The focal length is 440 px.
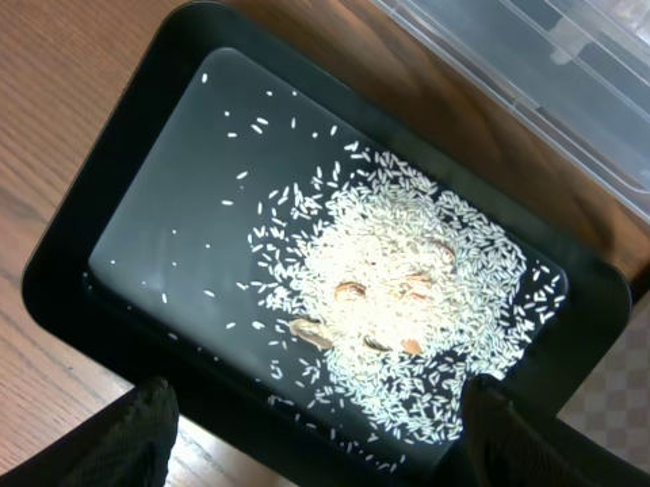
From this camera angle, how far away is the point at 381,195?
0.250m

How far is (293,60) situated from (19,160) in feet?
0.563

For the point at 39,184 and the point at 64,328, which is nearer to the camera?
the point at 64,328

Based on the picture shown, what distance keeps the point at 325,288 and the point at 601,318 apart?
0.493 ft

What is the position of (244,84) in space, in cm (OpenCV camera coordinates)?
(-4.5, -8.8, 24.3)

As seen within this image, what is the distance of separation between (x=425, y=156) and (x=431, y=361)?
121 mm

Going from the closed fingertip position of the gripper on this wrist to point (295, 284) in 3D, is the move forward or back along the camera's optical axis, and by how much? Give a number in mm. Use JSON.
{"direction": "forward", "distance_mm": 162}

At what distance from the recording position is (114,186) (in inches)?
9.45

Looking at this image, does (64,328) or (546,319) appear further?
(546,319)

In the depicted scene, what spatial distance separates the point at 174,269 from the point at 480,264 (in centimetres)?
17.9

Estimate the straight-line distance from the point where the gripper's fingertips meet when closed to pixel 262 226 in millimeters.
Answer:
168

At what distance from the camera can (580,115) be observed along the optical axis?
0.234m

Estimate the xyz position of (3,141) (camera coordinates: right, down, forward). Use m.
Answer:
(-0.189, -0.060, 0.251)

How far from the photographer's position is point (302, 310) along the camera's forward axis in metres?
0.260

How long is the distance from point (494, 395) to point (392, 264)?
17.5 cm

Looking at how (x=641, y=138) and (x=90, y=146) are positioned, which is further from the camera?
(x=90, y=146)

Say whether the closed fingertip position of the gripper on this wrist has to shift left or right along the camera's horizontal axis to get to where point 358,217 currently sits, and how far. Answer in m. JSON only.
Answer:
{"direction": "right", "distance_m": 0.022}

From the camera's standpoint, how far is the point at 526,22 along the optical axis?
0.699ft

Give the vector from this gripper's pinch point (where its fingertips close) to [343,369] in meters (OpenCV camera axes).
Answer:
(0.014, 0.042, 0.170)

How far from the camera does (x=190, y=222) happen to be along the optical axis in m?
0.254

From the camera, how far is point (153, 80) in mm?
218

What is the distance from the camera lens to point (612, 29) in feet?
0.660

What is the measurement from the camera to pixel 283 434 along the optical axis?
0.263 metres

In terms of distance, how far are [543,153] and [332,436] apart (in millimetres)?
209

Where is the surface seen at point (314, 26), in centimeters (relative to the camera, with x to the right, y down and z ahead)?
(-0.6, -11.9, 24.1)
